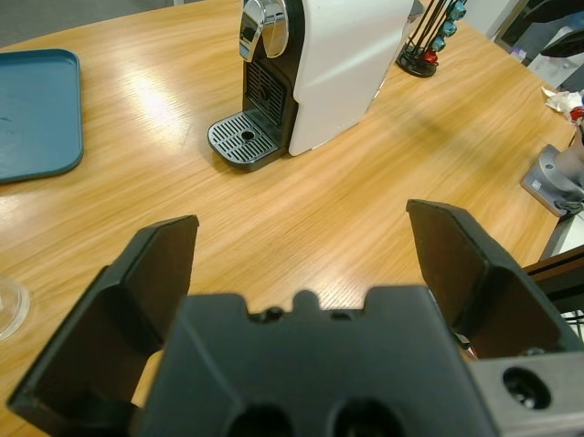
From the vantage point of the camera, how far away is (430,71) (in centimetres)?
62.4

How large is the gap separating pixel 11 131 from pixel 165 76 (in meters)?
0.223

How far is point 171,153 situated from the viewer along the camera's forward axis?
0.386 m

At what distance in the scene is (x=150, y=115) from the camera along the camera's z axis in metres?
0.412

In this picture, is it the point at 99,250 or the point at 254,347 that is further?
the point at 99,250

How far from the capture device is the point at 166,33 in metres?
0.512

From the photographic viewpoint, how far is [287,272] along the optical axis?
334mm

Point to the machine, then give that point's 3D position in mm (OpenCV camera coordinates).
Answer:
(338, 63), at (54, -180, 325)

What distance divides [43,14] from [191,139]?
2.136 meters

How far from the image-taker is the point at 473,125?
57.8 cm

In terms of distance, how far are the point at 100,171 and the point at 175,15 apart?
15.11 inches

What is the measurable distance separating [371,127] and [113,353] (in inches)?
20.30

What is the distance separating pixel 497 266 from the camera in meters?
0.068

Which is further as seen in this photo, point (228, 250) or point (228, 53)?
point (228, 53)

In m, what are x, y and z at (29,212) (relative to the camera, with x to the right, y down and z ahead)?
(-0.296, -0.007, 0.308)

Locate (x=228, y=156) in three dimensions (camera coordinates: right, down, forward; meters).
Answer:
(-0.085, -0.083, 0.373)

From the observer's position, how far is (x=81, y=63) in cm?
43.4

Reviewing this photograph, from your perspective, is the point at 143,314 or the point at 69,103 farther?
the point at 69,103
